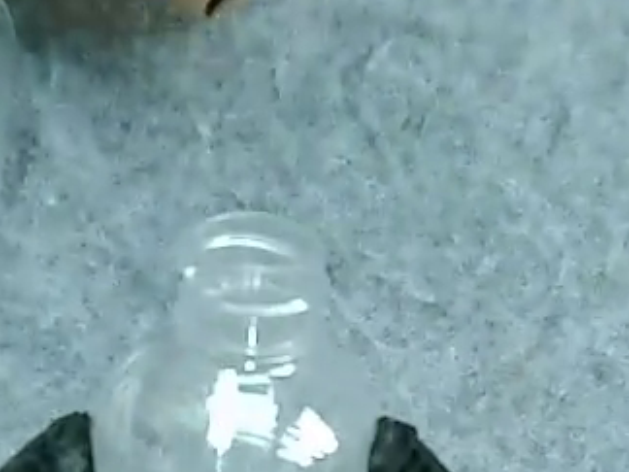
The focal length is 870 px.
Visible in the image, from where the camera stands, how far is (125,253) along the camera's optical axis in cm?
20.8

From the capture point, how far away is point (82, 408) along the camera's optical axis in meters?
0.207

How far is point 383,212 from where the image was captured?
0.733 feet

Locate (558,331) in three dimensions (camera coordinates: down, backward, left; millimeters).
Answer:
(25, -237, -65)

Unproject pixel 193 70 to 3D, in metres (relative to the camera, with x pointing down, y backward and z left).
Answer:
(-0.039, -0.210, 0.029)

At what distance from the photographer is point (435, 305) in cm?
22.8

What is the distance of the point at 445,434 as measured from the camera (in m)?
0.231

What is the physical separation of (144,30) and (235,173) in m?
0.040

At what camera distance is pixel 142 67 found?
0.207 m

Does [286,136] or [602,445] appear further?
[602,445]

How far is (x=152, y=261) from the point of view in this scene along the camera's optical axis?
210 millimetres

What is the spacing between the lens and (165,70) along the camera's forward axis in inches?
8.20

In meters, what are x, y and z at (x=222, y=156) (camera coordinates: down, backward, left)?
(-0.019, -0.213, 0.022)

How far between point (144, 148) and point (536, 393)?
122 mm

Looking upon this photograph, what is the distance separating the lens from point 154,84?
208 mm

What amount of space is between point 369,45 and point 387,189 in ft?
0.117

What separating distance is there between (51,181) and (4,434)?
0.061m

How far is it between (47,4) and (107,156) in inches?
1.44

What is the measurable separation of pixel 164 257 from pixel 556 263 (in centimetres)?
10.3

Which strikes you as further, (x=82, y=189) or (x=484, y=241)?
(x=484, y=241)

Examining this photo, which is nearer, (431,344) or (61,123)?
(61,123)
